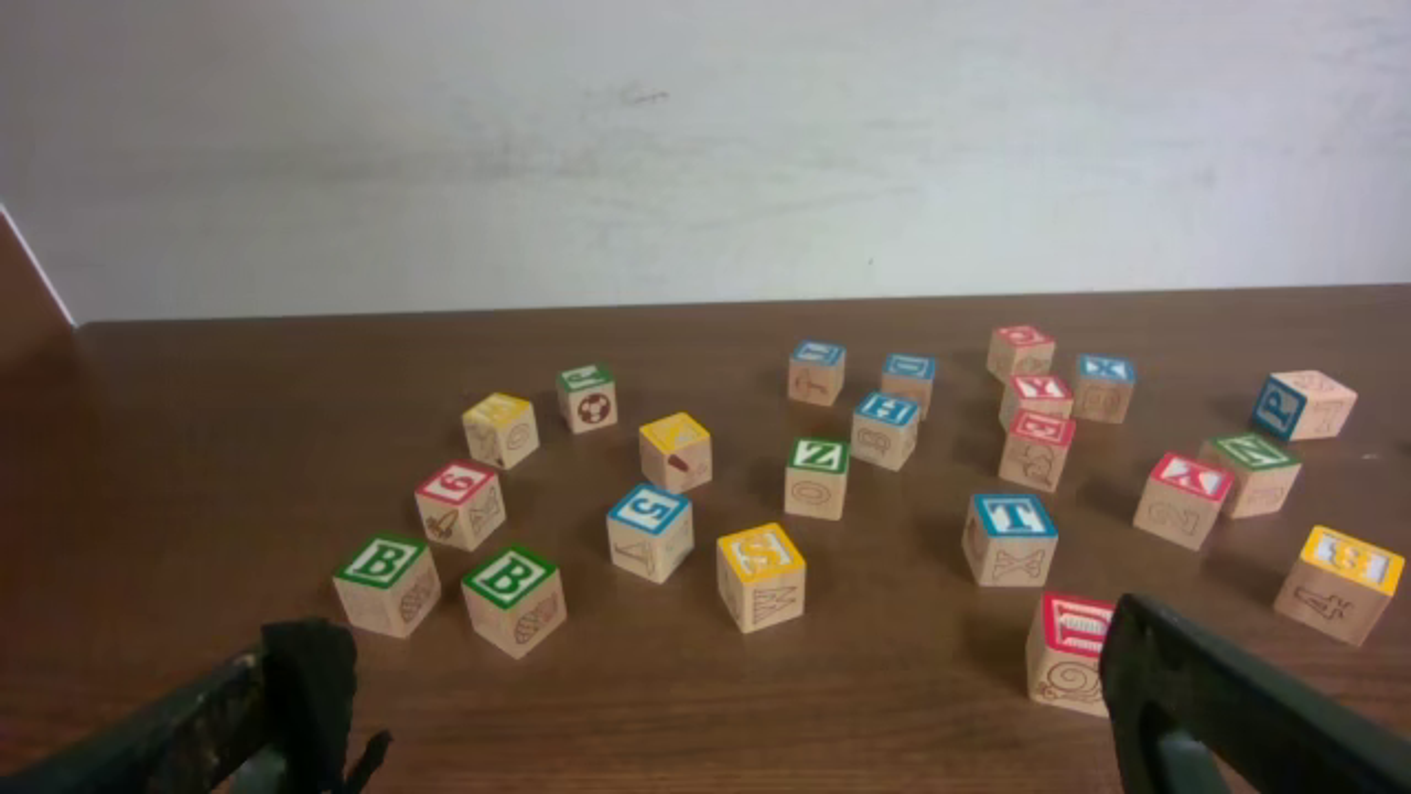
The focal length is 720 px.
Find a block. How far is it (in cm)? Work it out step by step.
Location: (761, 570)
Edges: (749, 529), (775, 623)
Apparent size = √((775 − 749)² + (623 − 529)²) = 98 px
True size ≈ 4.1 cm
Depth = focal length × true size / apparent size = 720 × 4.1 / 98 = 30.1 cm
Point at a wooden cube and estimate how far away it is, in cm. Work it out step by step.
Location: (512, 587)
Edges: (475, 630), (556, 569)
Apparent size = √((556 − 475)² + (630 − 569)²) = 101 px
True size ≈ 4.4 cm
Depth = focal length × true size / apparent size = 720 × 4.4 / 101 = 31.4 cm
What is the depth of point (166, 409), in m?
0.496
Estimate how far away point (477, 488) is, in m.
0.354
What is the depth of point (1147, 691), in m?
0.082
